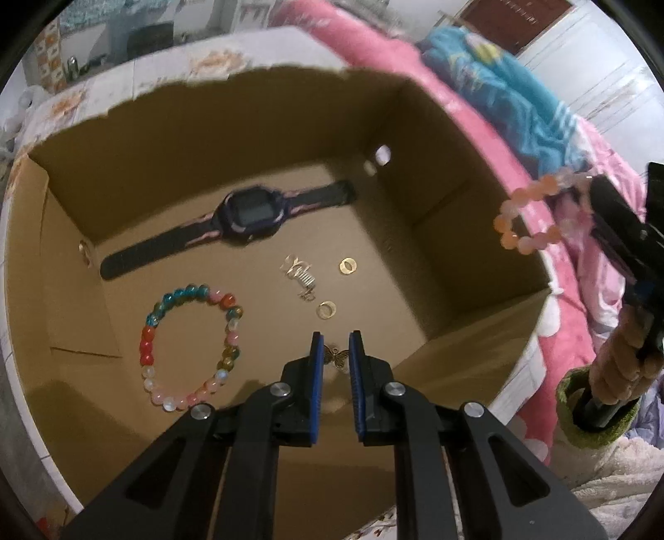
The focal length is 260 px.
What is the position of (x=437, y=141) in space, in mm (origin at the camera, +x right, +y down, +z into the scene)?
(90, -119, 183)

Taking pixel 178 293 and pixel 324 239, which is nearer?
pixel 178 293

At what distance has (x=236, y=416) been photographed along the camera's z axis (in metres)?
0.069

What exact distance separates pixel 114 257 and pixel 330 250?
0.180 m

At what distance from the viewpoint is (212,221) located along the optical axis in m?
0.178

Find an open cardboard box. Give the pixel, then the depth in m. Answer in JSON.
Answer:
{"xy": [457, 258], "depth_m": 0.218}

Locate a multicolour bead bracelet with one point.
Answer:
(191,345)

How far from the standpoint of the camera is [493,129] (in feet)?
1.381

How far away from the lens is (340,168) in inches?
9.56

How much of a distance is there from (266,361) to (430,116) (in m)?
0.237

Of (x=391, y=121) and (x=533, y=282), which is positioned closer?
(x=533, y=282)

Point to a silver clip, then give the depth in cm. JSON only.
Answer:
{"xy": [301, 278], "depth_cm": 19.6}

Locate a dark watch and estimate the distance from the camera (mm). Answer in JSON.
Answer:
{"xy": [245, 214], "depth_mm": 181}

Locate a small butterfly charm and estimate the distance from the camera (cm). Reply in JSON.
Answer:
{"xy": [337, 354], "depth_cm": 18.7}

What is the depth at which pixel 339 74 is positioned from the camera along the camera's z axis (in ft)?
0.458

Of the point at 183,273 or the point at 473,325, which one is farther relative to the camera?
the point at 473,325

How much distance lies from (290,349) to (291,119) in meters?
0.172

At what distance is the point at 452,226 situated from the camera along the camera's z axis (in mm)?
209

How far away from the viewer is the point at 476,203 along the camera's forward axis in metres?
0.180

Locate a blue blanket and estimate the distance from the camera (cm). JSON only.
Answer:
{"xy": [506, 100], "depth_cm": 36.3}

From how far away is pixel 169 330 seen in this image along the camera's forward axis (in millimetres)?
149

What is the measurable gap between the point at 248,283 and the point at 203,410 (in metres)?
0.123

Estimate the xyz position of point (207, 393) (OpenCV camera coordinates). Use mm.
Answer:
(-84, 76, 145)
